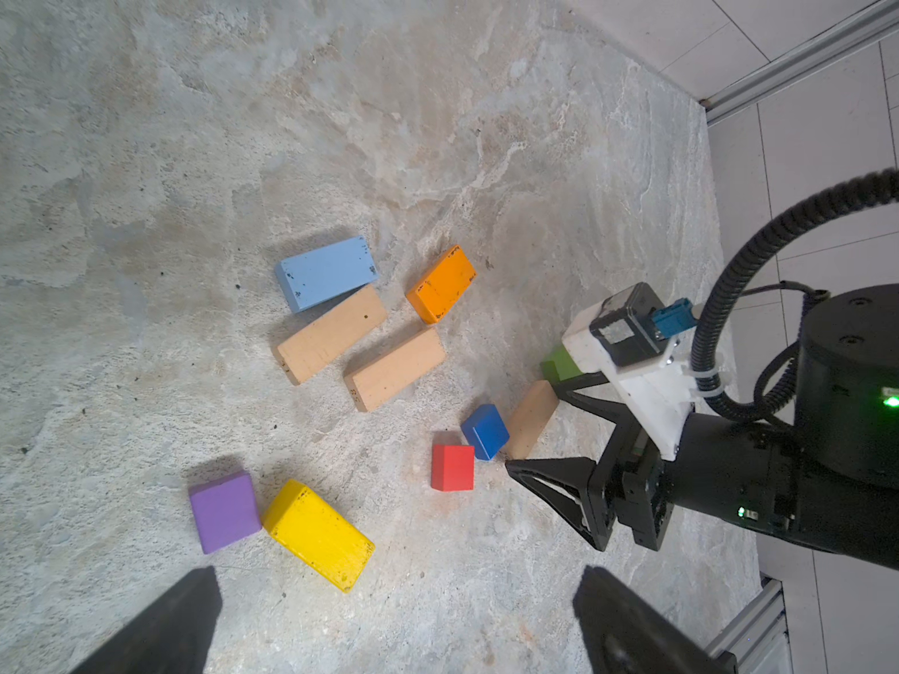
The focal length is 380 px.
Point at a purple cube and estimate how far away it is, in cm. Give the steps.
Pixel: (224, 511)
Edges: (218, 480), (234, 542)
Size in the image = √((234 - 218)² + (542 - 480)²) = 64 px
Actual size ≈ 3.1 cm
Distance = focal length × actual size / size in the image = 380 × 3.1 / 64 = 18.4 cm
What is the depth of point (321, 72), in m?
0.264
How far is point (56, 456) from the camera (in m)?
0.177
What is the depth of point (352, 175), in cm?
27.0
